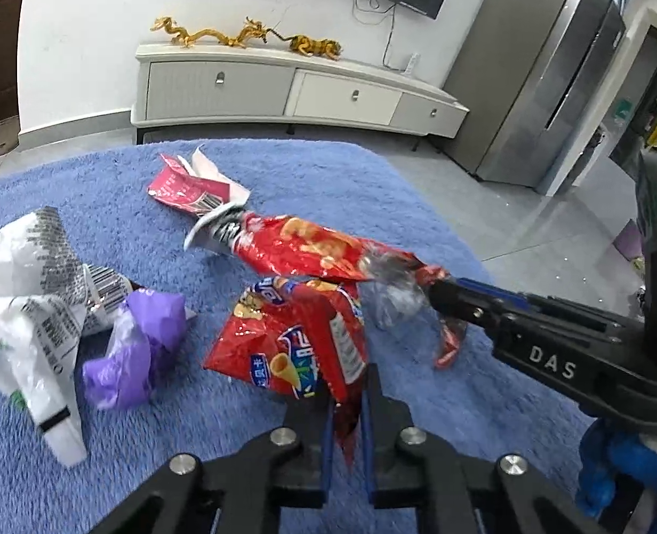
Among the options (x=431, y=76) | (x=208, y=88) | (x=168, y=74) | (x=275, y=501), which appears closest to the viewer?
(x=275, y=501)

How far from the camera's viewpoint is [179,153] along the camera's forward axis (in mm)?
278

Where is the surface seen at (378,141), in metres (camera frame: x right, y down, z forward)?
(0.283, -0.741, 1.806)

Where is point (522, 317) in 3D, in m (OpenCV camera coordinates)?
(0.081, 0.020, 0.118)

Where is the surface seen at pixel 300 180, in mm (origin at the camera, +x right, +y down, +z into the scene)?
(-27, -81, 299)

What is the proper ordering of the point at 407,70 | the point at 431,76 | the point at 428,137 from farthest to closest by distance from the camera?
the point at 428,137 > the point at 431,76 > the point at 407,70

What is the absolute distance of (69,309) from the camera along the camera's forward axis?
11.4 centimetres

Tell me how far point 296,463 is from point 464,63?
92.29 inches

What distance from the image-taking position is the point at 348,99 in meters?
1.407

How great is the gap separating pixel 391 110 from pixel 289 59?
2.143ft

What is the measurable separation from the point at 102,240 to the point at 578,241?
2.696 metres

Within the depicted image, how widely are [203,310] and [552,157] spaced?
2.789 meters

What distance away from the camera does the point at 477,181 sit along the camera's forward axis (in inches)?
75.10

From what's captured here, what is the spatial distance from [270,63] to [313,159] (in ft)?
3.483

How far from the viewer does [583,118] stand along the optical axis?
5.946 ft

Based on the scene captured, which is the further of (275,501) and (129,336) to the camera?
(129,336)

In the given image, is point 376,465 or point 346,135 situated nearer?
point 376,465

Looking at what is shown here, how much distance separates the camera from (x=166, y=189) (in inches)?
8.74

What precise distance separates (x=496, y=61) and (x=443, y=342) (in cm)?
210.2

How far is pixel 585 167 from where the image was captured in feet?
8.804

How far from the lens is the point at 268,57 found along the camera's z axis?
3.558 feet

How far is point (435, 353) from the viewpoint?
0.660 feet

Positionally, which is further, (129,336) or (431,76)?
(431,76)
